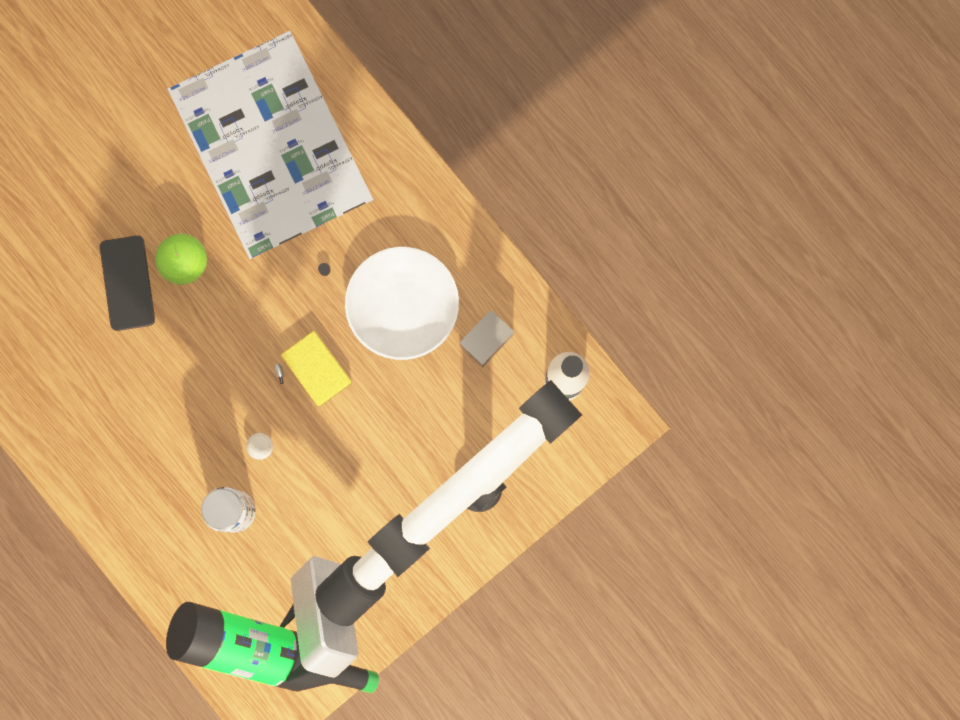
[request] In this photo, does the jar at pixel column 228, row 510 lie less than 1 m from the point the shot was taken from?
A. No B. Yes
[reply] A
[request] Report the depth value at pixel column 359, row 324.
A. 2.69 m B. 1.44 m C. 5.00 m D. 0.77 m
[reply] A
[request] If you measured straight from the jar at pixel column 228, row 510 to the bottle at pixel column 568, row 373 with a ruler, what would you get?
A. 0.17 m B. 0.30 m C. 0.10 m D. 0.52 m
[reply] D
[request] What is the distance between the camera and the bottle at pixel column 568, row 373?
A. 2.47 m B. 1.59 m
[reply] A
